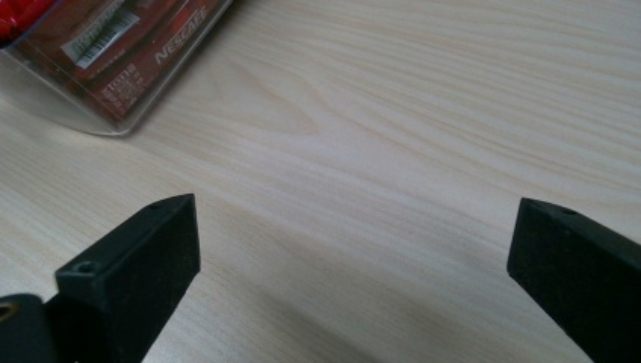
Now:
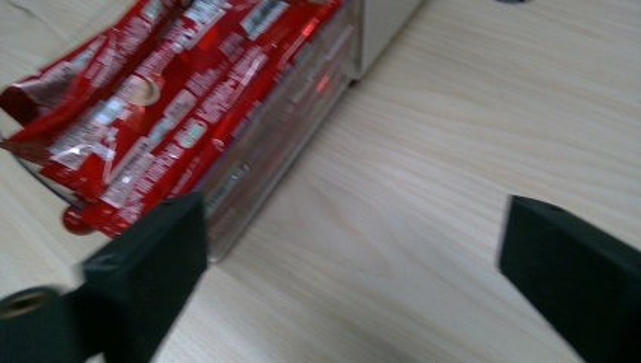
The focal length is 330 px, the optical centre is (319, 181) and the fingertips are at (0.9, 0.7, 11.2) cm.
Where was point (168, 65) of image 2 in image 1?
out of view
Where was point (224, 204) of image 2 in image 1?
[115, 52]
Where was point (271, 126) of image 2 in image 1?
out of view
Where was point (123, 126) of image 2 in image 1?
out of view
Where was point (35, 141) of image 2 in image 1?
out of view
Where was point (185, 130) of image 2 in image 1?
out of view
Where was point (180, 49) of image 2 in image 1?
out of view
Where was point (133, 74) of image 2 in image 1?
out of view
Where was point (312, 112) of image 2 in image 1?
out of view
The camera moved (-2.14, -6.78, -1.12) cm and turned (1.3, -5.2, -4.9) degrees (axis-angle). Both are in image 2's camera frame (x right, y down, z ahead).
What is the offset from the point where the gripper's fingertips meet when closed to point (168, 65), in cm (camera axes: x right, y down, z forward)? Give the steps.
Match in image 1: out of view, so can't triangulate
Depth: about 14.9 cm
Right of the camera = (x - centre x) * depth / focal length = (168 - 319) * 14.9 / 330 = -6.8 cm
Down from the camera = (y - centre y) * depth / focal length = (65 - 181) * 14.9 / 330 = -5.2 cm
From the fingertips = (right, down, depth) - fingertips = (-6.8, -5.2, 14.9) - (0.9, 0.7, 11.2) = (-7.7, -5.9, 3.7) cm
Is that point where the fingertips would close? no
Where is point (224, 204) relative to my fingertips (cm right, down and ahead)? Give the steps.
Match in image 1: (115, 52)
Lens distortion: small
With the camera's turn undone = (115, 52) rotated by (-1.3, 5.2, 4.9) degrees = (166, 52)
Disparity in y = 52 - 204 = -152 px
Pixels from centre = 52 - 181 = -129 px
Depth = (focal length * move down - pixels from centre * move ahead) / disparity = (330 * (-6.78) - (-129) * (-1.12)) / (-152) = (-2237.4 - 144.48) / (-152) = -2381.88 / (-152) = 15.7 cm
Right of the camera = (x - centre x) * depth / focal length = (224 - 319) * 15.7 / 330 = -4.5 cm
Down from the camera = (y - centre y) * depth / focal length = (204 - 181) * 15.7 / 330 = 1.1 cm
From the fingertips = (right, down, depth) - fingertips = (-4.5, 1.1, 15.7) - (0.9, 0.7, 11.2) = (-5.4, 0.4, 4.5) cm
Is that point where the fingertips would close? no
